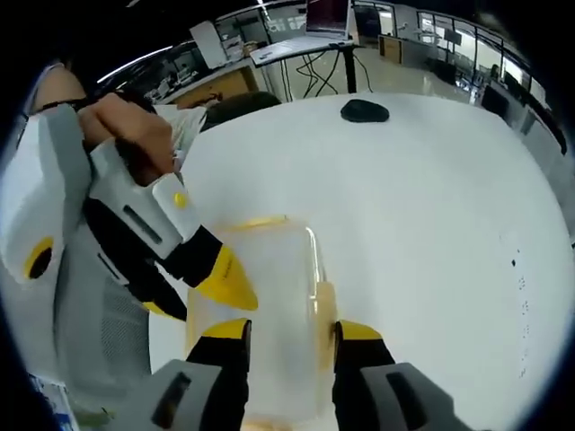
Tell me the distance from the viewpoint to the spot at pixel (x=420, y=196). The estimated depth of the spot at pixel (x=420, y=196) from the camera is 214 millimeters.
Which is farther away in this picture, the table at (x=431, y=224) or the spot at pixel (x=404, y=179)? From the camera's viewpoint, the farther of the table at (x=431, y=224) and the spot at pixel (x=404, y=179) is the spot at pixel (x=404, y=179).
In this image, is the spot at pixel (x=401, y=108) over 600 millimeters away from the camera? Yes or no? No.
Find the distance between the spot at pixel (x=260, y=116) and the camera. The depth of the spot at pixel (x=260, y=116) is 404 millimeters.
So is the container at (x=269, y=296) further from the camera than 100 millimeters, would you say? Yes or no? Yes.
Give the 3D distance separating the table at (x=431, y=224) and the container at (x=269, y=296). The actual distance between the table at (x=431, y=224) and the container at (x=269, y=296) is close to 221 millimeters.
